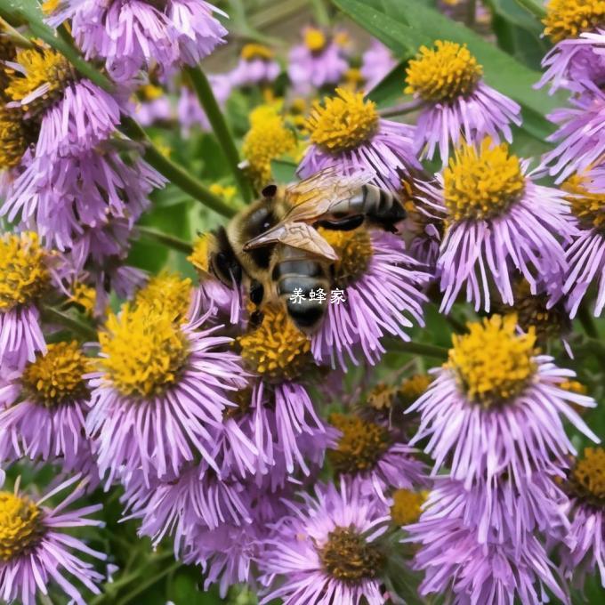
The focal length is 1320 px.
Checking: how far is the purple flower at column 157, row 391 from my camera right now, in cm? roughly 9.5 centimetres
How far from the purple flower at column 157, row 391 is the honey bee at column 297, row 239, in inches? roughly 0.6 inches
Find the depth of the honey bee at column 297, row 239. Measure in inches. roughly 3.8 inches
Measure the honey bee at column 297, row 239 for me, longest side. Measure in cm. roughly 1.3 centimetres
